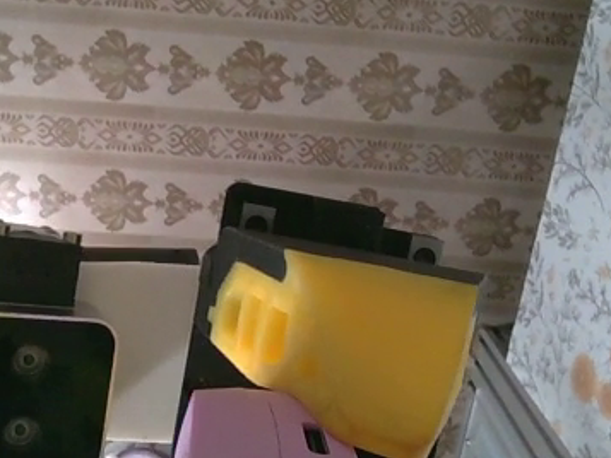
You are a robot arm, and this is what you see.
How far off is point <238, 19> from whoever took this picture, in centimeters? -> Approx. 66.0 cm.
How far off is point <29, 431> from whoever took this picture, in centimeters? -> Approx. 15.5 cm.
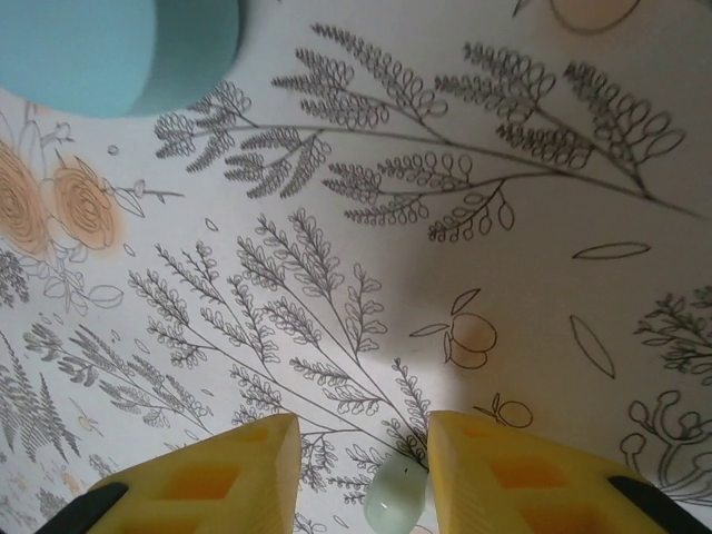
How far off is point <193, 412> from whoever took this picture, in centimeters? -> Approx. 14.9 cm.
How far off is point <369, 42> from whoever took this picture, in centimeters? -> Approx. 7.6 cm.
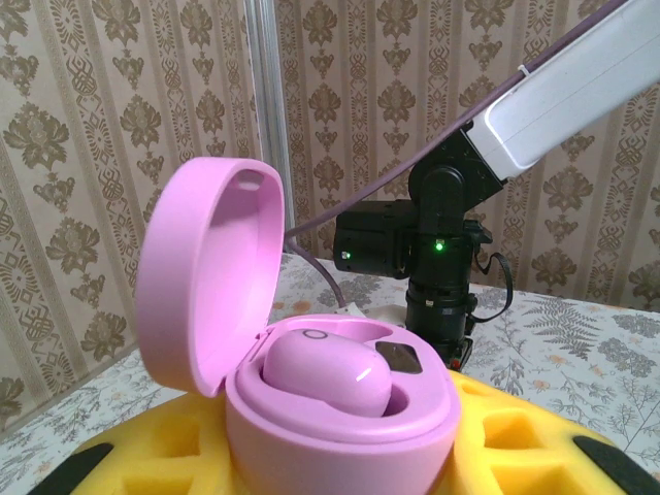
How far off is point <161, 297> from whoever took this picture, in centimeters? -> Approx. 6.0 cm.
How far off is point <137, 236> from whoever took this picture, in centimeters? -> Approx. 59.1 cm.
